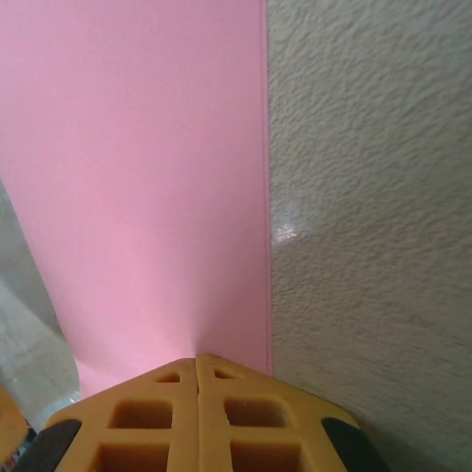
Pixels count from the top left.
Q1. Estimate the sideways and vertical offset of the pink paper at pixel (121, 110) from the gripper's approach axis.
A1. 1.6 cm left, 6.0 cm up

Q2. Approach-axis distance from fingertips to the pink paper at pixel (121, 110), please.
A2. 0.6 cm

